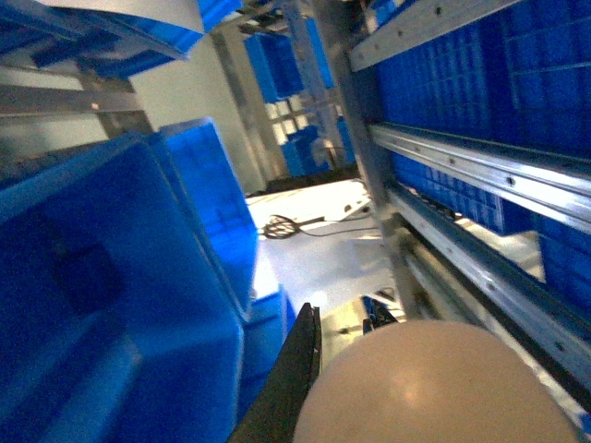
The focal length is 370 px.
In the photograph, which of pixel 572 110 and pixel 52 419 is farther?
pixel 52 419

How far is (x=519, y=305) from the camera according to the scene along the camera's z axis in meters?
0.387

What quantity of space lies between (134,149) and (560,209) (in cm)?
42.0

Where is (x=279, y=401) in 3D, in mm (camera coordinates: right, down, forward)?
(-4, 33, 71)

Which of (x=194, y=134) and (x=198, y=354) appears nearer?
(x=198, y=354)

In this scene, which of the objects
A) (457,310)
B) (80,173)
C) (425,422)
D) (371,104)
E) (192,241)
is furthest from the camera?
(371,104)

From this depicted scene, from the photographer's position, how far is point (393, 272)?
0.921 m

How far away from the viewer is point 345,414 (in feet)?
0.217

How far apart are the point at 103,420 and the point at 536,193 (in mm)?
527

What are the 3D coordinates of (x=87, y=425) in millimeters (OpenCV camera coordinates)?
(-247, 225, 425)

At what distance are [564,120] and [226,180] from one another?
69.1cm

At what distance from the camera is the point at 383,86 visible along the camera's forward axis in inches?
29.74

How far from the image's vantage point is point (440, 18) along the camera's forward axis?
367mm

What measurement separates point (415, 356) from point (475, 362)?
0.011 meters

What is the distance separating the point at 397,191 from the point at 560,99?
0.495 metres

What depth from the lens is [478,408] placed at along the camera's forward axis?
0.209 feet

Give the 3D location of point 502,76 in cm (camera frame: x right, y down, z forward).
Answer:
(22.1, -17.0, 40.6)

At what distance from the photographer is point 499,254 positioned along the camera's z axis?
1.547ft

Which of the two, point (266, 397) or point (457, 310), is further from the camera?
point (457, 310)

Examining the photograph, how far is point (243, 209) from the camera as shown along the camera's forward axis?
0.910m

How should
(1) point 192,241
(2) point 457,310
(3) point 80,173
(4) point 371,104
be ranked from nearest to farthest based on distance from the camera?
(3) point 80,173, (1) point 192,241, (2) point 457,310, (4) point 371,104

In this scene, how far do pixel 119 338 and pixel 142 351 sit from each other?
4.2 centimetres

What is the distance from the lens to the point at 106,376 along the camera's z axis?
47.7 cm
